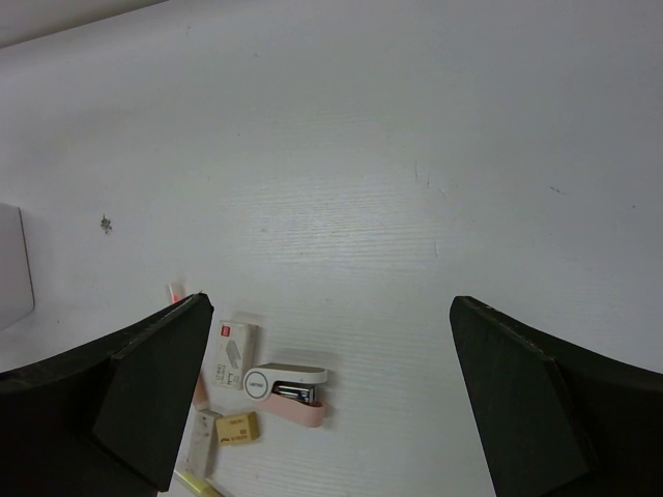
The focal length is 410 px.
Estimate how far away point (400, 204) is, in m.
0.322
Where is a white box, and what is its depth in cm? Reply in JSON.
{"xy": [230, 352], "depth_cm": 34.2}
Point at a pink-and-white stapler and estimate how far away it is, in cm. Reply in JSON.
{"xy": [285, 387], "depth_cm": 31.4}
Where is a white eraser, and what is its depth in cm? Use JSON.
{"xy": [202, 440], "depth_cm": 34.6}
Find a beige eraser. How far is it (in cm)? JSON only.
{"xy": [236, 428], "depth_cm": 33.4}
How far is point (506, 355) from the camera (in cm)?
10.1
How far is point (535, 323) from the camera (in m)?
0.275
